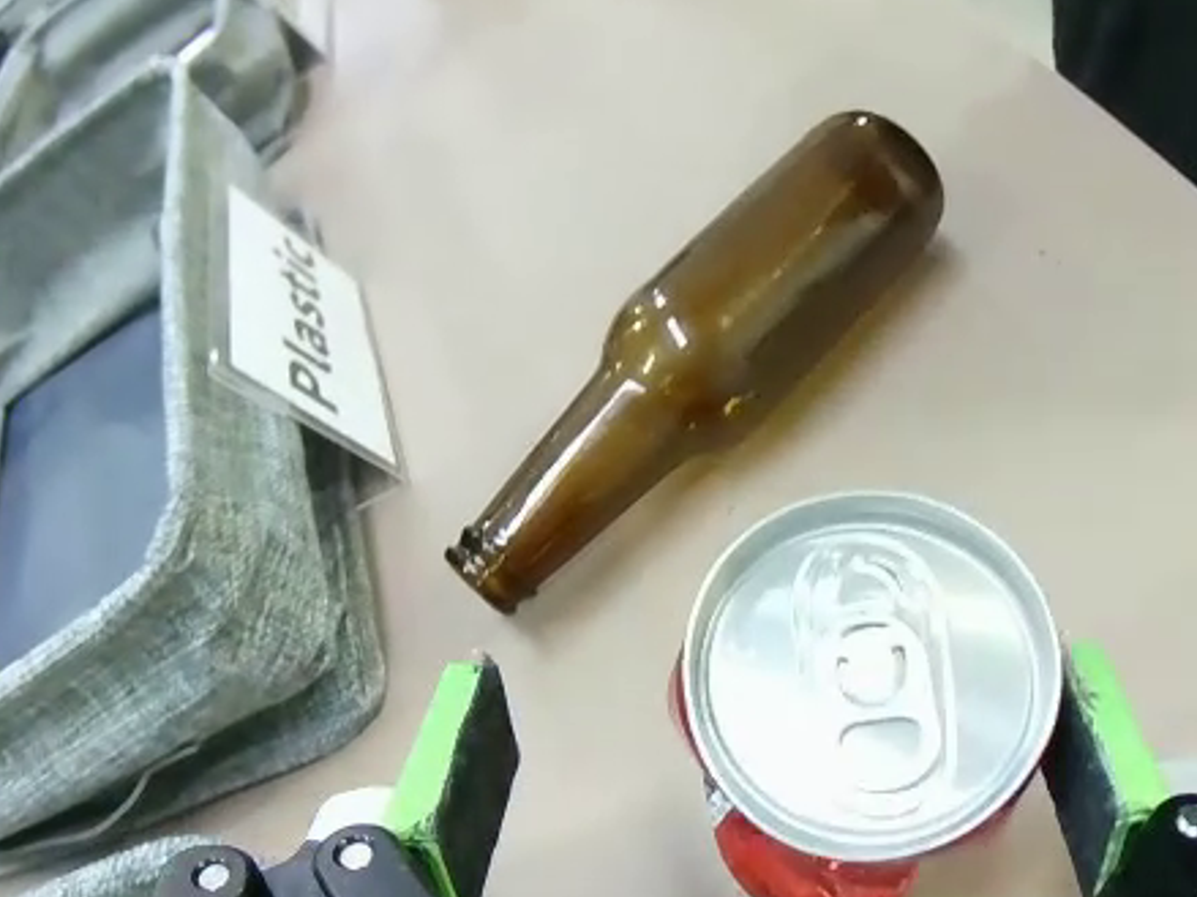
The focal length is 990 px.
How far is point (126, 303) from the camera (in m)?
0.409
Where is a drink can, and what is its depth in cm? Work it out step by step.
Position in the image: (868, 672)
Endpoints: (732, 548), (977, 834)
Span in pixels = sqrt((977 - 732)^2 + (834 - 548)^2) = 377 px
Real span ≈ 5.2 cm
Depth = focal length * real span / span in pixels = 990 * 5.2 / 377 = 13.7 cm
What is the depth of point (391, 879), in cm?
8.8
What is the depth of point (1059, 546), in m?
0.266
